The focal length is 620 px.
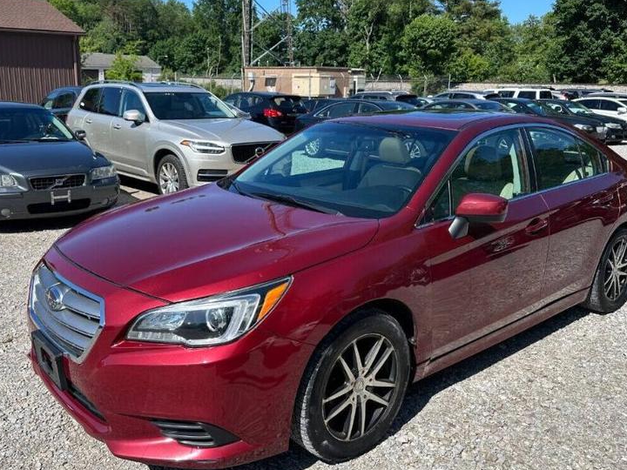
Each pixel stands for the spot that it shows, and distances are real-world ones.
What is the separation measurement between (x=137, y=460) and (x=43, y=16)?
1263 inches

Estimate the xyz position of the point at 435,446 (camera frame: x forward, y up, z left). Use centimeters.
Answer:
(314, -106, -61)

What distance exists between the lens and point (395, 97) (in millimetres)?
24668

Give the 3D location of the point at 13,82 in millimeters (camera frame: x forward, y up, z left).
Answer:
(27985, 7021, 13775)

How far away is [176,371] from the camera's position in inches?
96.6

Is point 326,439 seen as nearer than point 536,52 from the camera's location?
Yes

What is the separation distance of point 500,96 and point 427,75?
27.3 metres

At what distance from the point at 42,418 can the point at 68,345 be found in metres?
0.82

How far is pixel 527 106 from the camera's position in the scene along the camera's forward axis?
65.9 feet

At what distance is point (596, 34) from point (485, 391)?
49.4 metres

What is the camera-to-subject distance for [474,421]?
11.1 feet

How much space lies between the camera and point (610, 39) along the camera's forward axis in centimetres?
4508

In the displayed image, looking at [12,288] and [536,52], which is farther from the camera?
[536,52]

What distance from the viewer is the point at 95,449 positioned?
3.04 meters

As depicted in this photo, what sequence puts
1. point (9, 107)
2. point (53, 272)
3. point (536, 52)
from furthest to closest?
point (536, 52), point (9, 107), point (53, 272)

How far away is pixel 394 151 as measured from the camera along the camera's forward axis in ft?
12.4

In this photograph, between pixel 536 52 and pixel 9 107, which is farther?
pixel 536 52

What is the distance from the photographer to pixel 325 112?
1708 centimetres

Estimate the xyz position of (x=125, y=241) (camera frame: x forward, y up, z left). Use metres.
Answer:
(3.09, -0.03, 0.94)

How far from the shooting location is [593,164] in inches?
184

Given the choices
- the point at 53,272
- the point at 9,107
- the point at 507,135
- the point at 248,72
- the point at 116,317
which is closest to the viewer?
the point at 116,317

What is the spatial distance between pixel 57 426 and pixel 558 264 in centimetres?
316

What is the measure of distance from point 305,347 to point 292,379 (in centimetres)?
15
